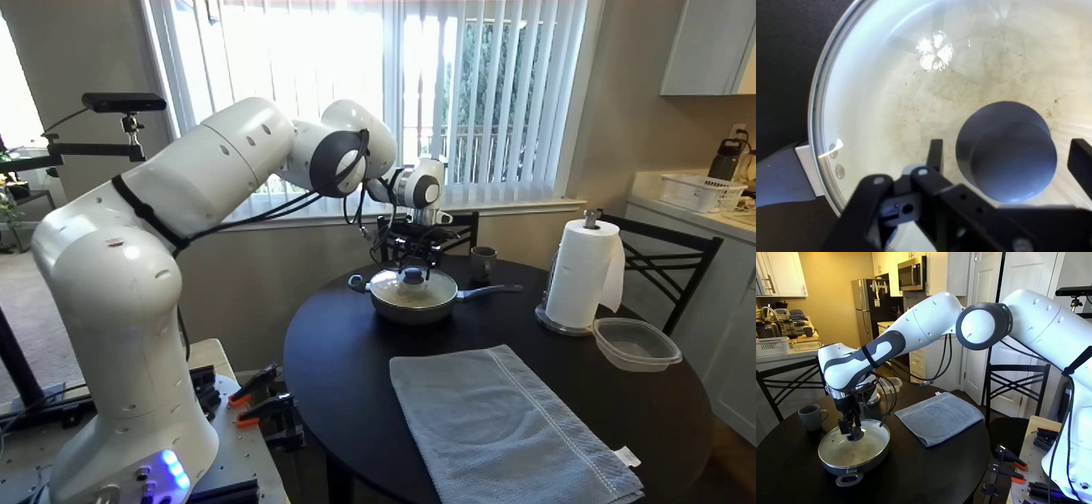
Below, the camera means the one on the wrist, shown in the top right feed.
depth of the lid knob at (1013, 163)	0.154 meters
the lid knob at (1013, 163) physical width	0.065 meters
